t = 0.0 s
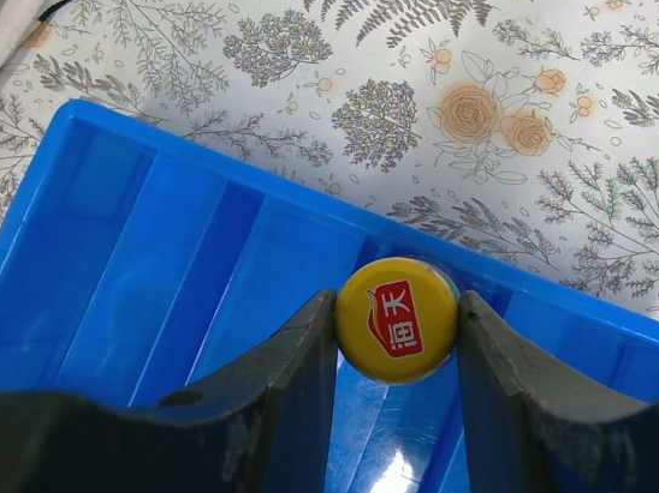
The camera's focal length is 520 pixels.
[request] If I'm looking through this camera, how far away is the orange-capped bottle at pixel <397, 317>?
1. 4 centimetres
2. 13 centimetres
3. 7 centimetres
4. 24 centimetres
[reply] 2.
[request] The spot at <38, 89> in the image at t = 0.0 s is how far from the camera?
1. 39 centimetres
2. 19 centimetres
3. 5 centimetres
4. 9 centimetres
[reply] 1.
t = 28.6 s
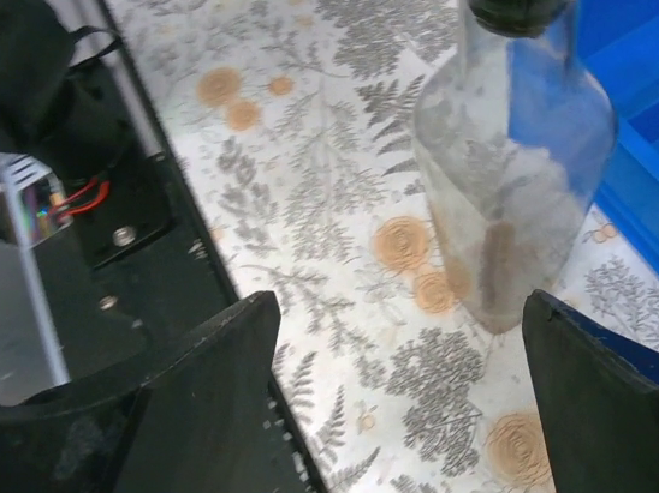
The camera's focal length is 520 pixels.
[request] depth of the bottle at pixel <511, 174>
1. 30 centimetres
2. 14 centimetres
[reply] 2.
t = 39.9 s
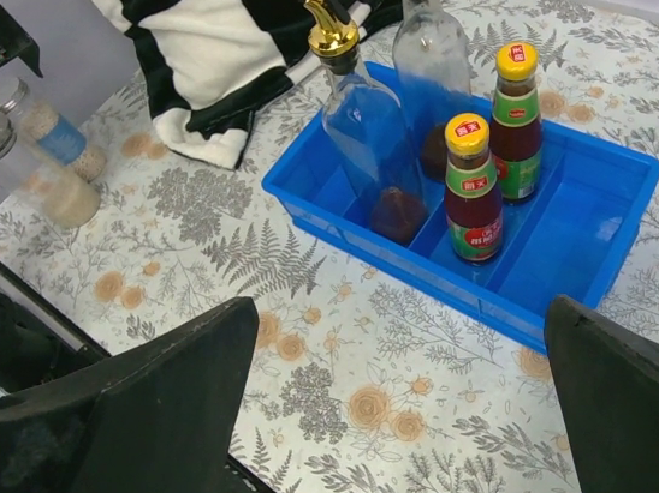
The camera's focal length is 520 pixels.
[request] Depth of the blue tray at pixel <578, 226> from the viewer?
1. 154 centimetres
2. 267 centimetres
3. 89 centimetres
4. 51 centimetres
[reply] 4.
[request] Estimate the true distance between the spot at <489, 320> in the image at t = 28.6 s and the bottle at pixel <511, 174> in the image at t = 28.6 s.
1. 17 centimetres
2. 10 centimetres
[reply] 1.
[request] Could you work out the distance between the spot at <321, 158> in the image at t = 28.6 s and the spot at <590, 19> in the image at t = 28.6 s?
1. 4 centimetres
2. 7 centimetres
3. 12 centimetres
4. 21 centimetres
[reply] 4.
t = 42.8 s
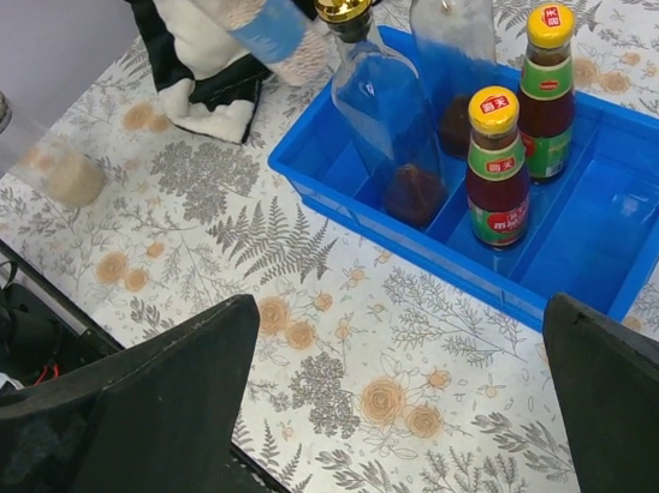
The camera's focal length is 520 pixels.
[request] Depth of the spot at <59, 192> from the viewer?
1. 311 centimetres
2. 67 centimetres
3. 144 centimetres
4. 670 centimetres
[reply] 2.
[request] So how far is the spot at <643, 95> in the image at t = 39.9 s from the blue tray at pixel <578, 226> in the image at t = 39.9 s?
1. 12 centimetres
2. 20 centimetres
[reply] 2.
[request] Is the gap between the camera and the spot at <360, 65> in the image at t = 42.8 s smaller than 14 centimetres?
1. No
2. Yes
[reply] 1.
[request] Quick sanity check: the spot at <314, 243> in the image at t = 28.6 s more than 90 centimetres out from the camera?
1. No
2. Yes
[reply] 1.
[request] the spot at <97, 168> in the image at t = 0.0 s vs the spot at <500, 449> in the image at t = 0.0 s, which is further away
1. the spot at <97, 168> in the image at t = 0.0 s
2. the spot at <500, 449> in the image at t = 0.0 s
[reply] 1.
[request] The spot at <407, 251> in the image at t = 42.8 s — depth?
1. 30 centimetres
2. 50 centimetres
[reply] 2.
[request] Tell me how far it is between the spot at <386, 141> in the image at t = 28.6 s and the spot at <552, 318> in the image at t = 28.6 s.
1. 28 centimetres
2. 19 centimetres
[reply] 1.
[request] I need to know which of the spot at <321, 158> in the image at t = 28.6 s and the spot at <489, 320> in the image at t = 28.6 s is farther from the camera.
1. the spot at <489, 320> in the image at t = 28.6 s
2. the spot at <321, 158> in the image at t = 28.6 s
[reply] 2.
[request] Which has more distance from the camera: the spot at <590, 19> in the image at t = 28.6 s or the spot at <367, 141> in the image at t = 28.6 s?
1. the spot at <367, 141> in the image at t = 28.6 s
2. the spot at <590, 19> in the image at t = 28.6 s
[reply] 1.
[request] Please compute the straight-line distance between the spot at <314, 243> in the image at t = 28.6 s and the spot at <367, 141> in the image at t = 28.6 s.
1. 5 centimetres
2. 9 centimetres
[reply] 2.
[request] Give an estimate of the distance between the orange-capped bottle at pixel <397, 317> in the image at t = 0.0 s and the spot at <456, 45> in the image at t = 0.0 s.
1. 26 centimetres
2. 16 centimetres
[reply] 1.
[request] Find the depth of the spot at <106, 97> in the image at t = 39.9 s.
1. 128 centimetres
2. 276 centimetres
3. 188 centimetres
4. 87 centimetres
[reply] 4.
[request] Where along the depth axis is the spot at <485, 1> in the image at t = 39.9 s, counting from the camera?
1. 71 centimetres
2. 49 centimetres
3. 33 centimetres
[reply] 1.
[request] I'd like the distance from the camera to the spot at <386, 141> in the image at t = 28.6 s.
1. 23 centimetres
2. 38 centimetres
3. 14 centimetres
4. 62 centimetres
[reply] 2.
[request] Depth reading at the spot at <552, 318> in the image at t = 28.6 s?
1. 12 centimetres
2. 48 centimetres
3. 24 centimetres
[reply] 1.
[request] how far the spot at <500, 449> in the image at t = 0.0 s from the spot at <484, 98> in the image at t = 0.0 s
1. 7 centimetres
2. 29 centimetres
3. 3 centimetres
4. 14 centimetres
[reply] 2.
